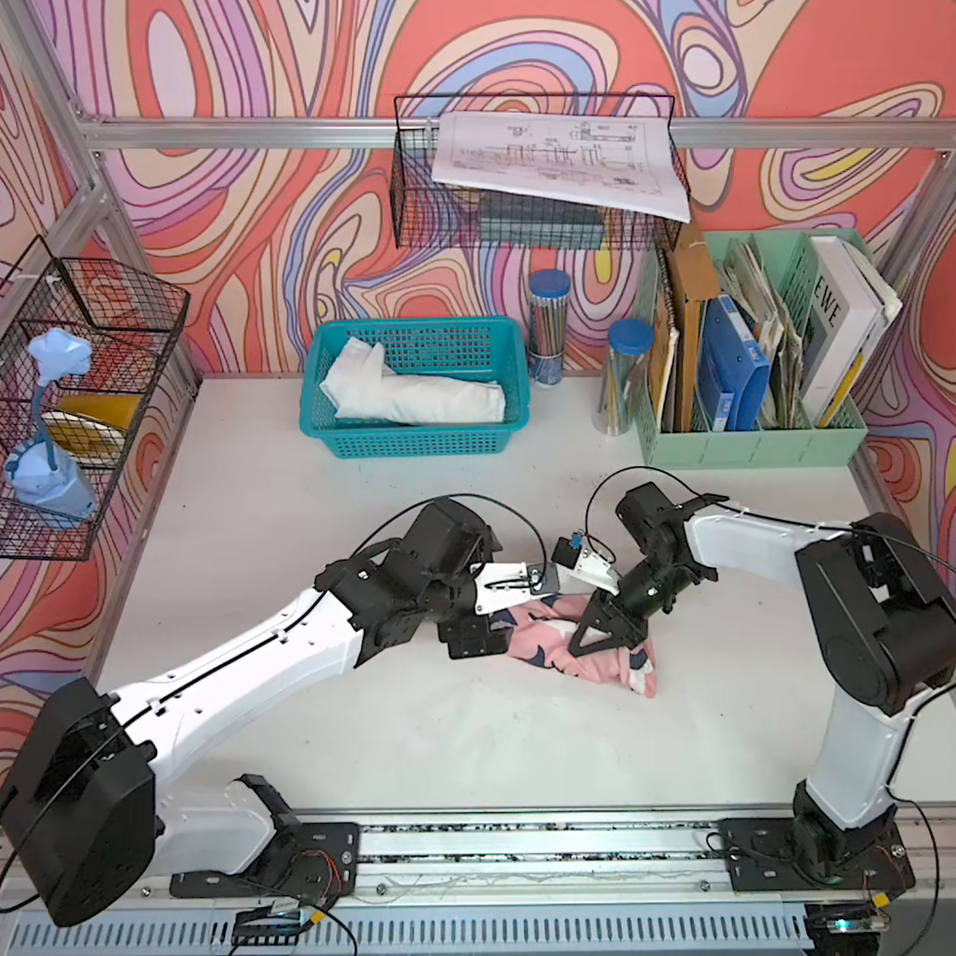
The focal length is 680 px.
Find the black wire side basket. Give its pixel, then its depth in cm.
(58, 373), 58.5 cm
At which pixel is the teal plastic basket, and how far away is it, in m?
(494, 348), 1.188 m
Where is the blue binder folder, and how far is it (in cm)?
(734, 368), 96.9 cm
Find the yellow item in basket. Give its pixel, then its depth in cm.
(94, 425), 71.6 cm
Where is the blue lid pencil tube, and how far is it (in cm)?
(548, 315), 110.9 cm
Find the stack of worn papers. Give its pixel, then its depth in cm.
(758, 295), 97.0 cm
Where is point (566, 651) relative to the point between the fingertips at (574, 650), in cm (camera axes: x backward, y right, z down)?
1.0, -1.1, -0.2
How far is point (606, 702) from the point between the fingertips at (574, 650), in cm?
7.2
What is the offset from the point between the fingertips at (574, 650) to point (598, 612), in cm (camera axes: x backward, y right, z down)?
4.2, 2.4, -5.9
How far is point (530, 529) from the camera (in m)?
0.646
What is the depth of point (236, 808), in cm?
59.7
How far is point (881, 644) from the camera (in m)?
0.505
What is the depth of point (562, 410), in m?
1.166
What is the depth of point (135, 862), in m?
0.432
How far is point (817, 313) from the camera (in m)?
1.016
